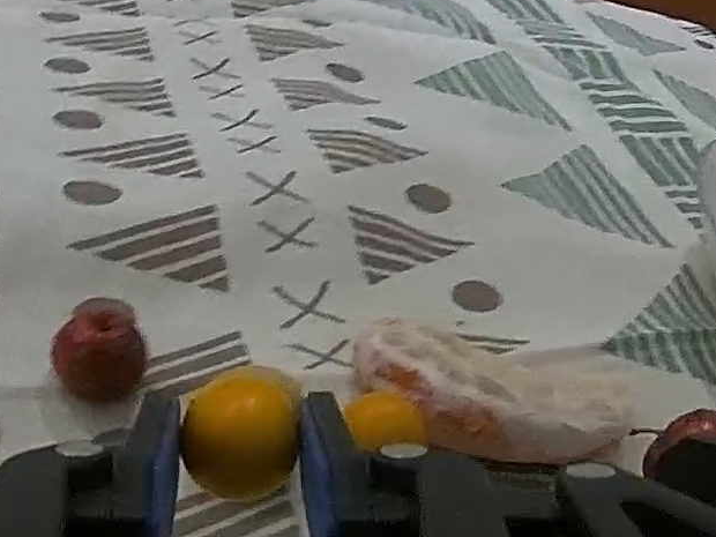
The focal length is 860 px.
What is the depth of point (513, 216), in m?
0.32
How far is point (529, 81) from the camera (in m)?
0.43
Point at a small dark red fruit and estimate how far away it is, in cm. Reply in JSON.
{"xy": [699, 425], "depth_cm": 16.5}
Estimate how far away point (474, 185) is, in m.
0.33
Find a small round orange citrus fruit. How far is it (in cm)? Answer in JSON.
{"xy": [243, 419], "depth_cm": 13.3}
